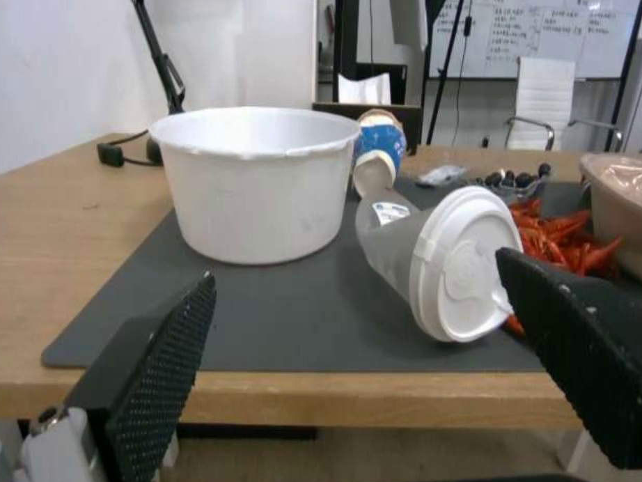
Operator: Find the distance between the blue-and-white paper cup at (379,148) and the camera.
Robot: The camera sees the blue-and-white paper cup at (379,148) at a depth of 47.8 cm.
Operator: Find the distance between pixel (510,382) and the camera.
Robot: The camera sees pixel (510,382) at a depth of 22.5 cm.
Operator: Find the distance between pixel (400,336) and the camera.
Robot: The camera sees pixel (400,336) at a depth of 26.0 cm.
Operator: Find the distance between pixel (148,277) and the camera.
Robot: The camera sees pixel (148,277) at a depth of 31.6 cm.
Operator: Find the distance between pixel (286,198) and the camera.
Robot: The camera sees pixel (286,198) at a depth of 30.8 cm.
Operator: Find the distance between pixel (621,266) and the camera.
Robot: The camera sees pixel (621,266) at a depth of 33.6 cm.
